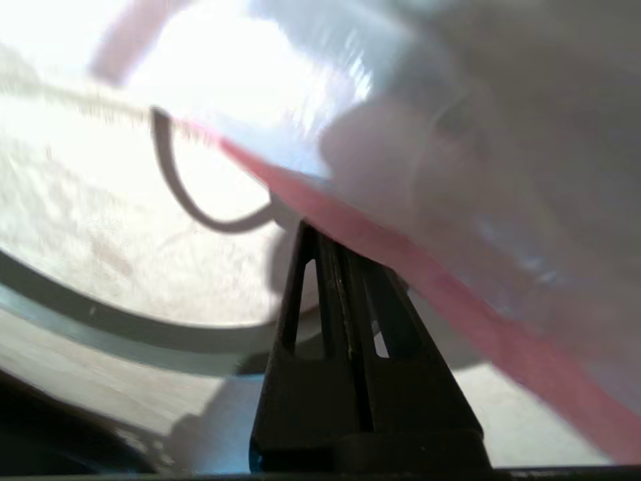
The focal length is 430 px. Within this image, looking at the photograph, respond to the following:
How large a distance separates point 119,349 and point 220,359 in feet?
0.181

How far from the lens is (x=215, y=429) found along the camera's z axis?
1.119ft

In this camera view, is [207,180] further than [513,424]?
No

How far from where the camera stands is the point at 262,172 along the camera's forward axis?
0.431 ft

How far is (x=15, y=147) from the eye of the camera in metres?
0.153

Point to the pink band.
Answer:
(380,243)

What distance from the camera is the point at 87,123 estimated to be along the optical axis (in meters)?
0.136

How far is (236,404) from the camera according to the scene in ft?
0.945

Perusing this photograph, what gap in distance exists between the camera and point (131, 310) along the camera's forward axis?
0.215 metres

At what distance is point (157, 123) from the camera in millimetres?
129

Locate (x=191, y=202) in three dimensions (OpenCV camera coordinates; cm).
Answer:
(-4.6, -1.4, 15.0)

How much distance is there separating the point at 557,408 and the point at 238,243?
144 millimetres

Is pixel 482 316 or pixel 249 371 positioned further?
pixel 249 371

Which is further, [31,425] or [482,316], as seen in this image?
[31,425]

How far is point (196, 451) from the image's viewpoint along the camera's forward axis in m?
0.403

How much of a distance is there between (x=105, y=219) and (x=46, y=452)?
0.396 metres

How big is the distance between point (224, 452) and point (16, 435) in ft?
0.730

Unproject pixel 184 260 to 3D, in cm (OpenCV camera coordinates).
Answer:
(-5.7, 0.8, 17.9)
